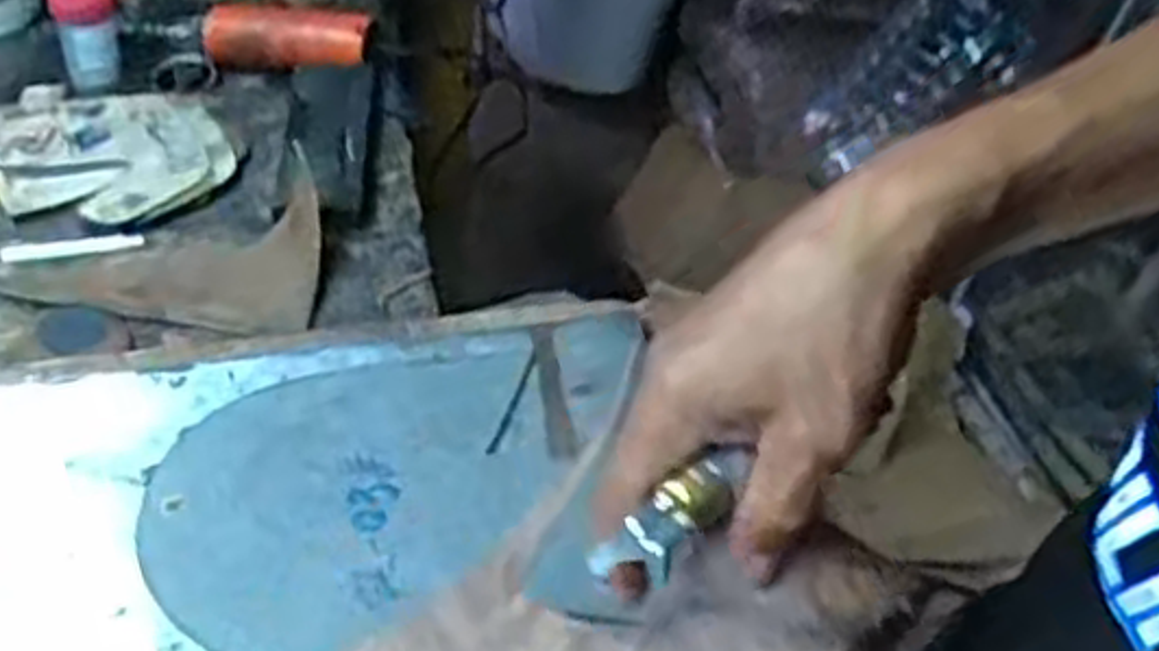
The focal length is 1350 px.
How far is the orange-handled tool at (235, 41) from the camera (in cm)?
90.5
